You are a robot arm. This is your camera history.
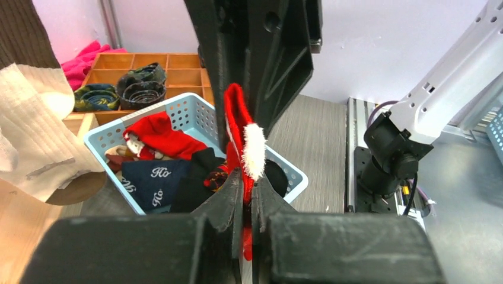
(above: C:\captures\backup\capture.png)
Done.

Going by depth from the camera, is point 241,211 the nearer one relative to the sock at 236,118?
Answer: Yes
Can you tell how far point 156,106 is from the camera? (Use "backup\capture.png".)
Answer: 0.459 m
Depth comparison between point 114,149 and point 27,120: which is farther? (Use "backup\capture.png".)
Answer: Point 114,149
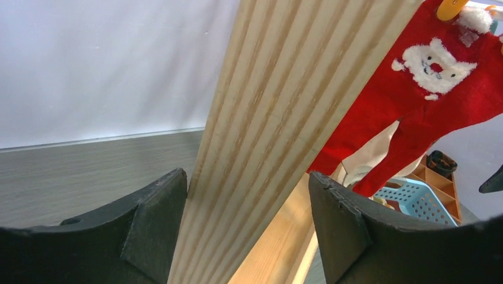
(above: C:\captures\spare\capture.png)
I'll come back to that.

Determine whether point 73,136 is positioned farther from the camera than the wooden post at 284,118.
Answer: Yes
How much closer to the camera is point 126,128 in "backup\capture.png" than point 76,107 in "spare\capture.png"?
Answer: 0.077 m
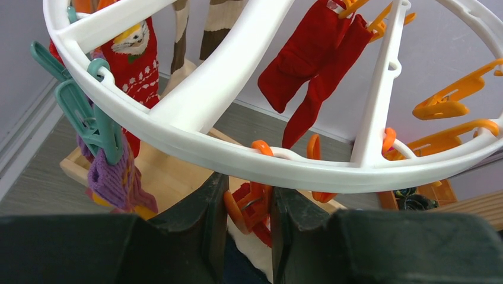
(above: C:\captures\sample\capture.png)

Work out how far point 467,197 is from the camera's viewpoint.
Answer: 0.805 m
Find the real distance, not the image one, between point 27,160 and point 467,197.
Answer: 1.170 m
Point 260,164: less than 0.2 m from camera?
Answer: Yes
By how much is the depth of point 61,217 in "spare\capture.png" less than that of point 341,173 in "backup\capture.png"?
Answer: 0.116 m
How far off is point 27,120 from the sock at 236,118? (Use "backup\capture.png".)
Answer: 0.208 m
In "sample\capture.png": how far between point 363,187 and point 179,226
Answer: 0.069 m
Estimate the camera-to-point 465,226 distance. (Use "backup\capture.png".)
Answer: 0.442 m
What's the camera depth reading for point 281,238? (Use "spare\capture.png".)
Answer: 0.477 m
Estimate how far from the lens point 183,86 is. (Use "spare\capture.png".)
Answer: 0.558 m
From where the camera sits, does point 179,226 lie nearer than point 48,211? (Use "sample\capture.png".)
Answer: Yes
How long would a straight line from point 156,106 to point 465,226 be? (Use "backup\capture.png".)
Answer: 0.585 m
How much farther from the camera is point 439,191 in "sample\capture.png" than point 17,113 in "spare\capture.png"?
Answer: 0.373 m
